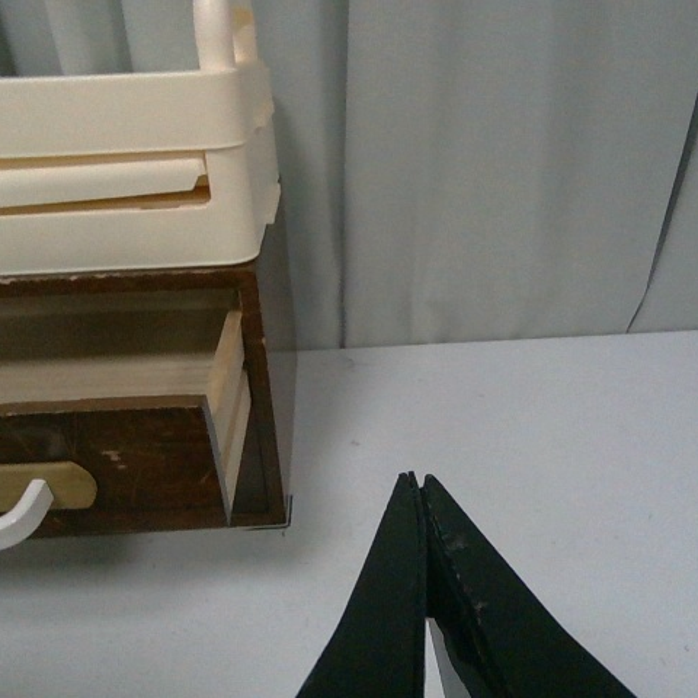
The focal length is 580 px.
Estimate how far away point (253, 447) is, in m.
0.416
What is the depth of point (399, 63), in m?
0.514
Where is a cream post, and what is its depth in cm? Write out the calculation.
Position in the image: (217, 35)
Opposite edges: (195, 36), (230, 34)
Size in the image = sqrt((230 - 195)^2 + (36 - 34)^2) = 35 px
Actual size ≈ 1.9 cm
Distance = focal length * actual size / size in the image = 580 * 1.9 / 35 = 31.5 cm
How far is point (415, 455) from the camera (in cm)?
53.7
